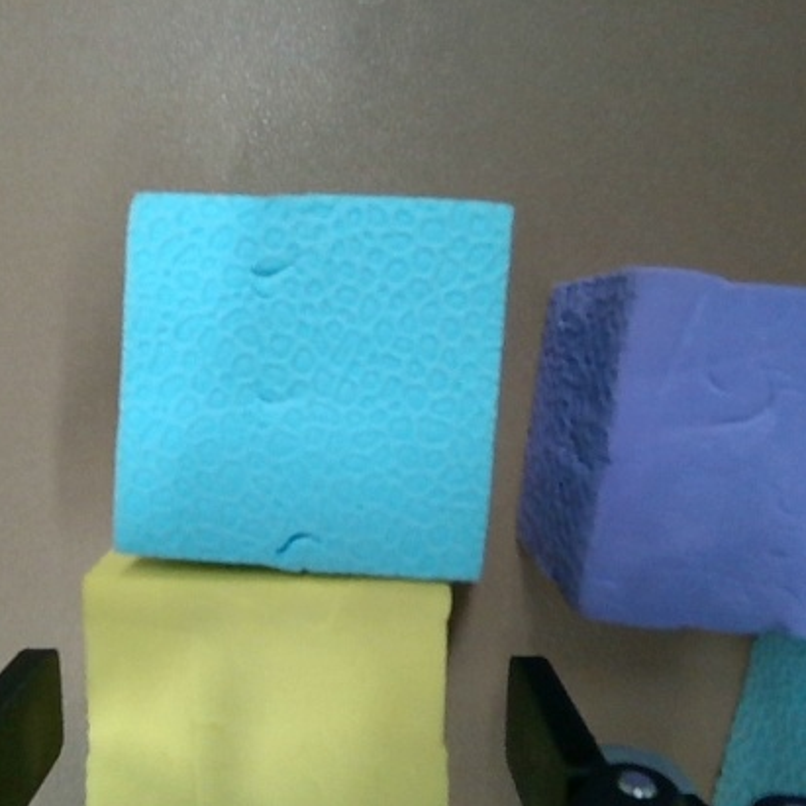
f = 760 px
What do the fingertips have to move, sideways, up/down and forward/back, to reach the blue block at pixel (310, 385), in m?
right 0.01 m; up 0.07 m; back 0.04 m
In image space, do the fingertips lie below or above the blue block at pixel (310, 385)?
below
